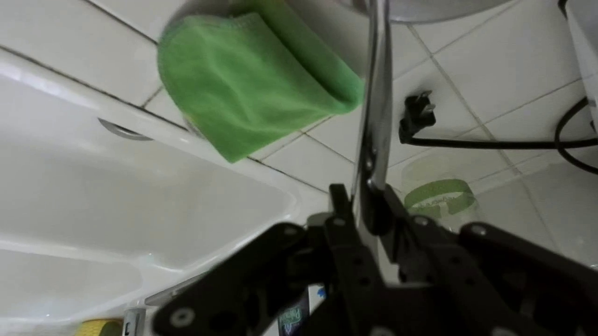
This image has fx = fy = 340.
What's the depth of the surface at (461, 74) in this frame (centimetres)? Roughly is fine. 25cm
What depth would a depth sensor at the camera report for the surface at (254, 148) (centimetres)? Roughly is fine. 28cm
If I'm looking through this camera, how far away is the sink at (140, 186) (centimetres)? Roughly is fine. 64cm
